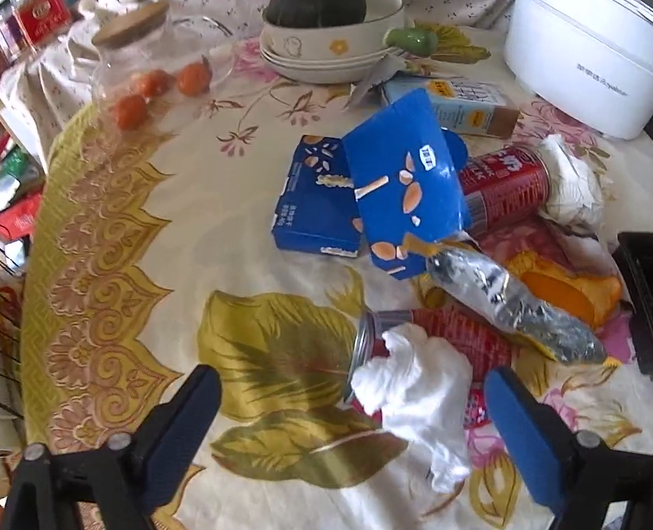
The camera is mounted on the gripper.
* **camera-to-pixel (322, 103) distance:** 30.5 cm.
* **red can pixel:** (454, 331)
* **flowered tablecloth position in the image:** (267, 487)
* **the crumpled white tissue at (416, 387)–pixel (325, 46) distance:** 29.0 cm.
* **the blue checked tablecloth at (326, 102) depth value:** Not in frame.
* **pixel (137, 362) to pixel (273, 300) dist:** 10.4 cm.
